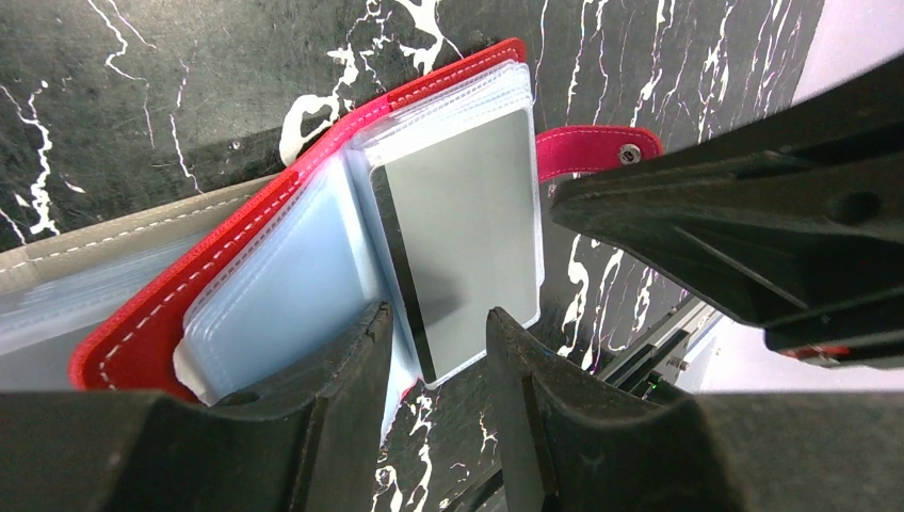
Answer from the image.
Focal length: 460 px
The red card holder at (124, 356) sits 9 cm from the gripper's fingertips.
